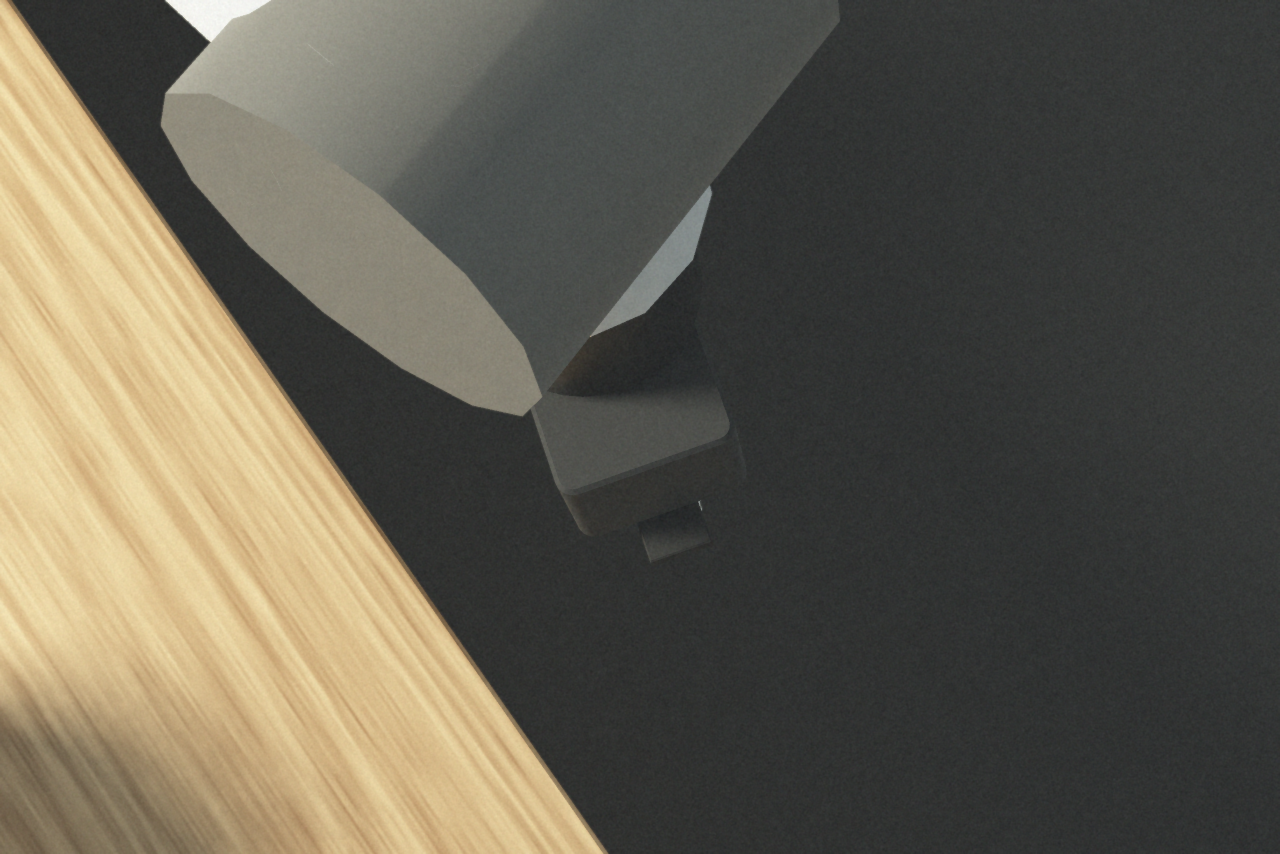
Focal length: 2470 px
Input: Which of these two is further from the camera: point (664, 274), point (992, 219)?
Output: point (992, 219)
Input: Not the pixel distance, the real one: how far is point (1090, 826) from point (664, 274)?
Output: 127.8 cm
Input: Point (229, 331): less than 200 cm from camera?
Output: yep
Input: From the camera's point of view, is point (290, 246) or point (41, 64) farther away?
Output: point (41, 64)
